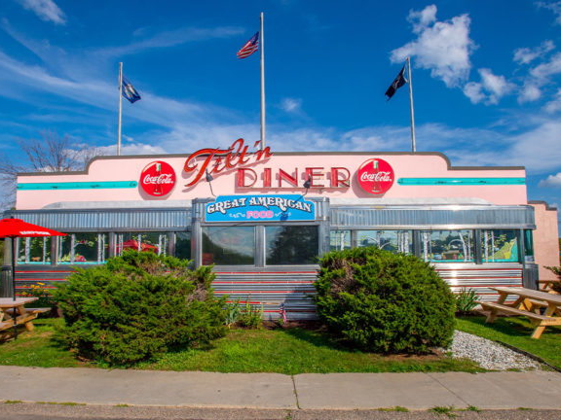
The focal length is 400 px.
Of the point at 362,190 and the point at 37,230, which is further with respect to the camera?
the point at 362,190

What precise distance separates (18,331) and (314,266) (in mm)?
6678

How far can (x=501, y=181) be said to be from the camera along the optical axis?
13931mm

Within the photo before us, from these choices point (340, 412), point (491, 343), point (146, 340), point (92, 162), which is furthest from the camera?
point (92, 162)

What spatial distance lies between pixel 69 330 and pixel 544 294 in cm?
931

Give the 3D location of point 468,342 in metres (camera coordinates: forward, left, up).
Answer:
(7.38, -3.40, -2.41)

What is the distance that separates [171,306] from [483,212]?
8.91 metres

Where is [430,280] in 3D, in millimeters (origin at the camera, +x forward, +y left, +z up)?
(6733, -2475, -1176)

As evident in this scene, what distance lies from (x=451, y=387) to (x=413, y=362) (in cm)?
98

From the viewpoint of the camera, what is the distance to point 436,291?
21.7 ft

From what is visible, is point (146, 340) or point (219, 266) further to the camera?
point (219, 266)

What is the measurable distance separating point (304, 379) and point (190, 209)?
6090 millimetres

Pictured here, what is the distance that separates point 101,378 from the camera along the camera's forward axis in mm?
5403

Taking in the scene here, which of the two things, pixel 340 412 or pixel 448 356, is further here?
pixel 448 356

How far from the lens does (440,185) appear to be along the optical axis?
45.4 ft

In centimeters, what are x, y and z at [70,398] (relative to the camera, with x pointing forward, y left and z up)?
(470, 256, -229)

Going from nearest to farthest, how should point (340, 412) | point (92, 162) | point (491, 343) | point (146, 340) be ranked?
point (340, 412) → point (146, 340) → point (491, 343) → point (92, 162)

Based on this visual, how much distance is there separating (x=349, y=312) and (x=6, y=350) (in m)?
6.04

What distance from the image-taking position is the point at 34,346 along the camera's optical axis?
7018mm

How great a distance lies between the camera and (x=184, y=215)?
34.5ft

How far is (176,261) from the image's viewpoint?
7.28m

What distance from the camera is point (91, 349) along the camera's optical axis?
250 inches

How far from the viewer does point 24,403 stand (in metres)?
4.55
